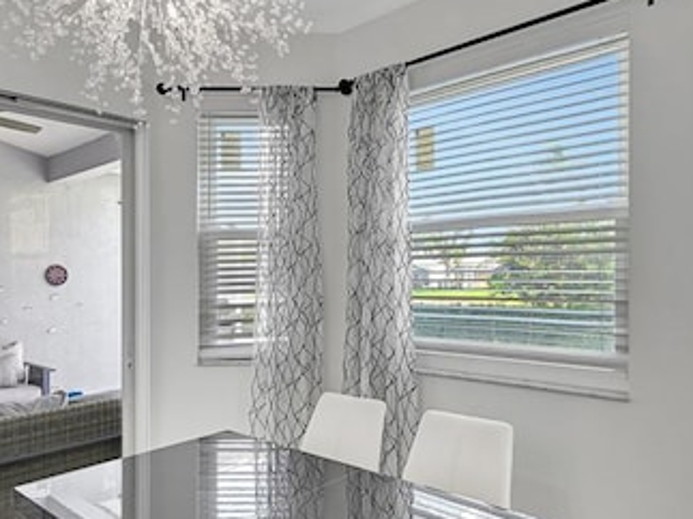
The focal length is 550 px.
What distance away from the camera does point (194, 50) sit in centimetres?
202

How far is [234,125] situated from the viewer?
3.36 m

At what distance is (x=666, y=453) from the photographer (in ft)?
6.73

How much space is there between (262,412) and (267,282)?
75 centimetres

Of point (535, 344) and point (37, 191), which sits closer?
point (535, 344)

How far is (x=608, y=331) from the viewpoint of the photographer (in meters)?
2.25

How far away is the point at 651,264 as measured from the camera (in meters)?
2.13

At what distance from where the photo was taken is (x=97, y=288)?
324cm

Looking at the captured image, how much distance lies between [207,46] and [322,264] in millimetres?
1491

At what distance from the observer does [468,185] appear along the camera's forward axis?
2.73 metres

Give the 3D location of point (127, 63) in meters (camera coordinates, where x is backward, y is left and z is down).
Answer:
(-1.94, 0.77, -0.68)

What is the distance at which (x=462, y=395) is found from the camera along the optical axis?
104 inches

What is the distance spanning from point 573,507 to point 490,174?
151cm

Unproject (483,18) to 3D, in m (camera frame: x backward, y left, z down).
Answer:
(-2.67, -0.65, -1.14)

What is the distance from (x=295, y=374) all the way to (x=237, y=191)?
115 cm

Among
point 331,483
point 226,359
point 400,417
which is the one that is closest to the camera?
point 331,483

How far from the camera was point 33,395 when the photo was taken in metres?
2.93

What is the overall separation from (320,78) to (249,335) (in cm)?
160

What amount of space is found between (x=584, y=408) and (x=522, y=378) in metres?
0.29

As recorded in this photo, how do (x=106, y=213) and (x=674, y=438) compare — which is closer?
(x=674, y=438)

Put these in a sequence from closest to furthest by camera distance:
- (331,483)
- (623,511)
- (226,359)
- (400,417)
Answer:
(331,483) < (623,511) < (400,417) < (226,359)

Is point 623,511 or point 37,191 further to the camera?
point 37,191

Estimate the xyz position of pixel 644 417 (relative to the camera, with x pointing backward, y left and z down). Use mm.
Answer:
(-2108, -1144, 610)
